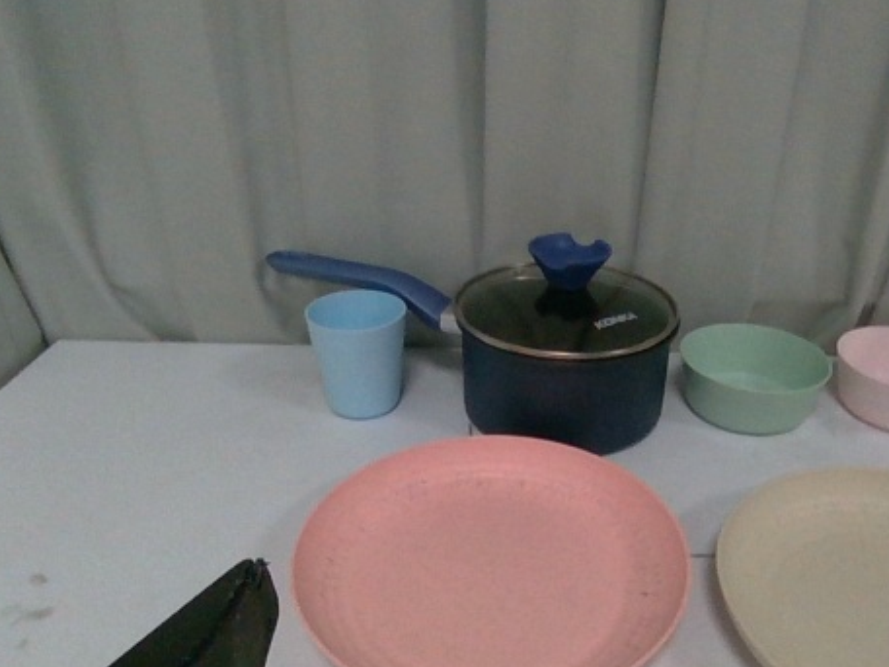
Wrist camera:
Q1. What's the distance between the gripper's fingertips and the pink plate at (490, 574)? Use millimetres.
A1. approx. 377 mm

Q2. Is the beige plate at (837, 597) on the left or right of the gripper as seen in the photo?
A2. right

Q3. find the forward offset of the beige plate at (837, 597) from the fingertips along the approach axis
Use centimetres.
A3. approx. 25.1 cm

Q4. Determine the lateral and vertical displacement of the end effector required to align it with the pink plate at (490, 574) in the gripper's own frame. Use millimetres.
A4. 17 mm to the left / 255 mm down

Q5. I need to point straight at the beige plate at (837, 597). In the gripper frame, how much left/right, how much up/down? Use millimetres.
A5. 182 mm to the right / 249 mm down

